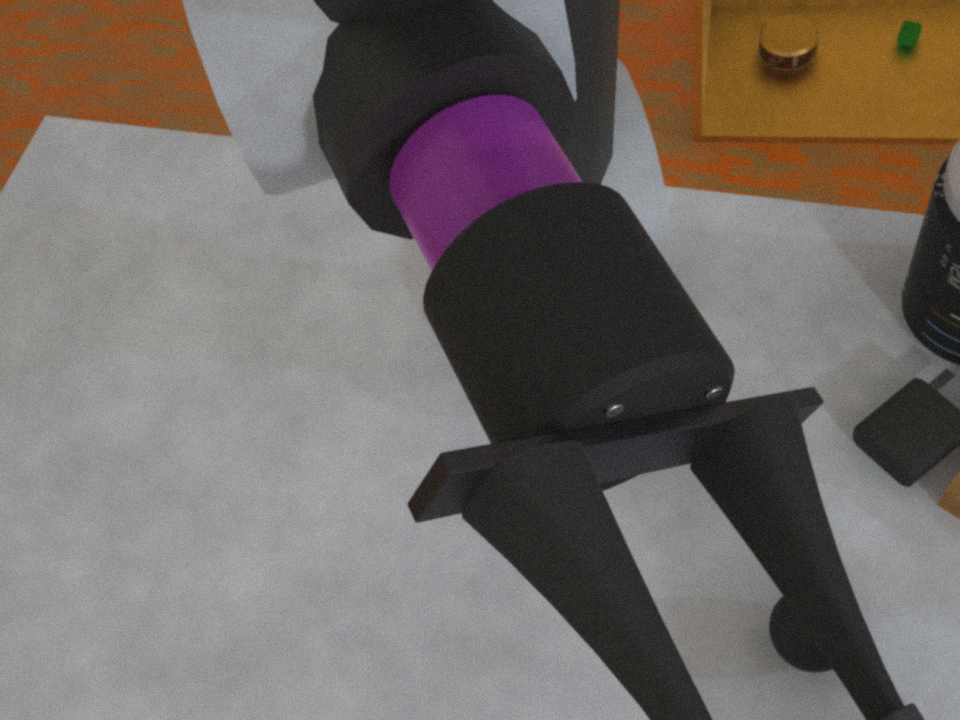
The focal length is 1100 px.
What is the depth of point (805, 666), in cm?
54.4
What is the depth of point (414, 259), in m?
0.74
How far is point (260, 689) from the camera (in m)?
0.61
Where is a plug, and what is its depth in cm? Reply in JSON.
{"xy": [911, 430], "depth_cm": 60.0}
